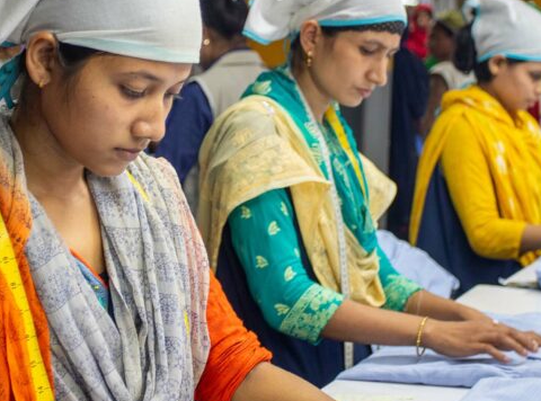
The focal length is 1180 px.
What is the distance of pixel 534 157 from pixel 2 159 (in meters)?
2.52

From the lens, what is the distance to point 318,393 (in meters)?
1.60

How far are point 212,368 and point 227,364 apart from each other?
0.02 meters

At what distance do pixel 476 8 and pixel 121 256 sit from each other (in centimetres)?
243

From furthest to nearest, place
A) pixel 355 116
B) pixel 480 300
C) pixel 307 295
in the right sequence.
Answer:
1. pixel 355 116
2. pixel 480 300
3. pixel 307 295

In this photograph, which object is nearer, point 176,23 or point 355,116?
point 176,23

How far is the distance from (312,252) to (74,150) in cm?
101

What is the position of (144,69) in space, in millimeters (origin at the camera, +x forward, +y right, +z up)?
(1411, -150, 156)

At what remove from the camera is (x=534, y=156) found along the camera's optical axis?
144 inches

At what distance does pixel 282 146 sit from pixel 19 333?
1.09 metres

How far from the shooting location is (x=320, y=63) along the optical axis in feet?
8.22

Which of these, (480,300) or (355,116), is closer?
(480,300)

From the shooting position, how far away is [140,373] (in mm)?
1439

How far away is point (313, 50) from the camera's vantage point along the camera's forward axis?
2.52 metres

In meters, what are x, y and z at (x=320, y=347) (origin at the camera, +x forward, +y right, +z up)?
(2.46, 0.10, -0.31)

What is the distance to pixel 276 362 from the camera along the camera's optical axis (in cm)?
239

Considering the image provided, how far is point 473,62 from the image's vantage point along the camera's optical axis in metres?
3.64

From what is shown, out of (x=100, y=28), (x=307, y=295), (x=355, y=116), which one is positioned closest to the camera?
(x=100, y=28)

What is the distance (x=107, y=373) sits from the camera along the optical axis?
1381mm

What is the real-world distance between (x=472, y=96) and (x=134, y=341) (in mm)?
2254

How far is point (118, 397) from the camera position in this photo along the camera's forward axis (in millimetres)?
1389

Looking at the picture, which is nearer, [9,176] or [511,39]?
[9,176]

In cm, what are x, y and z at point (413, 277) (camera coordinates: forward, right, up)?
(300, 36, -20)
